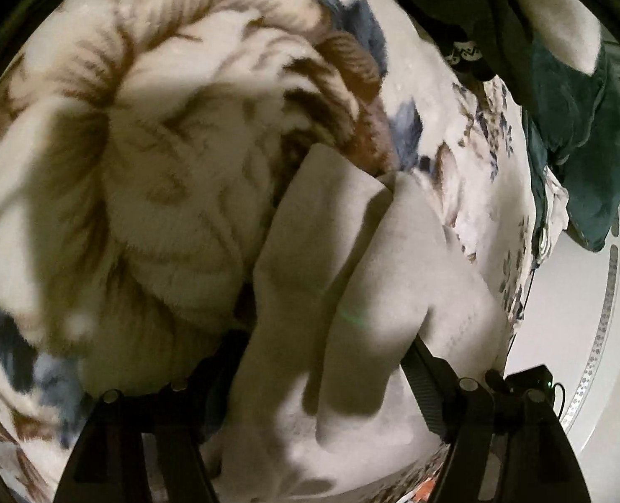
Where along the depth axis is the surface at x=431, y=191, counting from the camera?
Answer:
182 mm.
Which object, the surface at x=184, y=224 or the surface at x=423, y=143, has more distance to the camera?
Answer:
The surface at x=423, y=143.
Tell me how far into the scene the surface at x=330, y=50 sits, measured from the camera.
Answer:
108 mm.
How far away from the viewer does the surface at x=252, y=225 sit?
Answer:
104 mm.
